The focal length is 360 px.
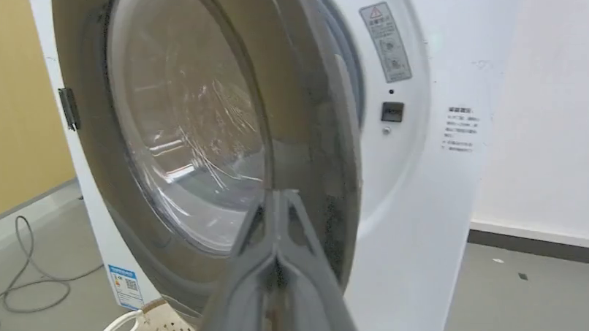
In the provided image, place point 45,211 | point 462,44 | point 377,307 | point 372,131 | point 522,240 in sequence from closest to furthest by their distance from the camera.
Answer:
point 462,44 → point 372,131 → point 377,307 → point 522,240 → point 45,211

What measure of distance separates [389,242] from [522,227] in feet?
2.07

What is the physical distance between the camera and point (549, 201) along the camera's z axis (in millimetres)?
862

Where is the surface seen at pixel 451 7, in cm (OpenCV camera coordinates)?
(14.1, -14.3, 33.8)

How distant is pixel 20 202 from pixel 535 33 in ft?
4.62

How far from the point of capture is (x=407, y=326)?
500mm

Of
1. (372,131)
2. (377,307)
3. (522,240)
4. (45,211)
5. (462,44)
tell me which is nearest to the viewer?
(462,44)

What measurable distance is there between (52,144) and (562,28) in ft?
4.50

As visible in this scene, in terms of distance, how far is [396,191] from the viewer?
17.10 inches

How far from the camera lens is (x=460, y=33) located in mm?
343

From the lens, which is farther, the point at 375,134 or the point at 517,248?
the point at 517,248

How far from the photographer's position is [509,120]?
0.82 m

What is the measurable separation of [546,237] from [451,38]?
2.542ft

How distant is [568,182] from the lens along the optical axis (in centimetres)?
83.3

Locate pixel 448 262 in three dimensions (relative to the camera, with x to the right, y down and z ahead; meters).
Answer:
(0.185, 0.118, 0.440)

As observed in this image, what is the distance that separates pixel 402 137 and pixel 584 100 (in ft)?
1.97

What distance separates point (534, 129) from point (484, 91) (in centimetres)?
57.5

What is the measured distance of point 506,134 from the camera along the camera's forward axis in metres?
0.84

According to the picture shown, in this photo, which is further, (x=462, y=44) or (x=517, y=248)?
(x=517, y=248)

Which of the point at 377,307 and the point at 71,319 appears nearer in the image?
the point at 377,307

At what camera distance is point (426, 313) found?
481mm

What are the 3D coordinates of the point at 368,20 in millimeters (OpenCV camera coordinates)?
(76, -148, 379)

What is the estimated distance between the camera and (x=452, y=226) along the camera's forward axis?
16.50 inches
